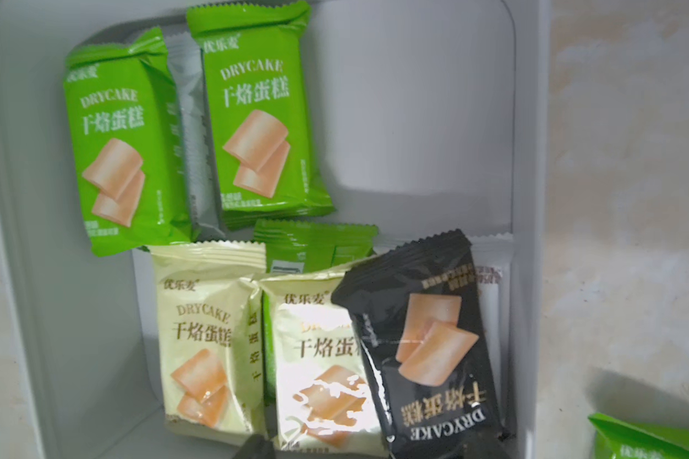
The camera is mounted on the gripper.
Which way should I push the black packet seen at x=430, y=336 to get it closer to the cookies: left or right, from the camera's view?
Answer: left
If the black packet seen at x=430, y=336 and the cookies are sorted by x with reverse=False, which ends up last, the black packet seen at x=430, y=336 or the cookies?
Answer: the black packet
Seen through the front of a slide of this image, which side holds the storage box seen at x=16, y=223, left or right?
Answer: left
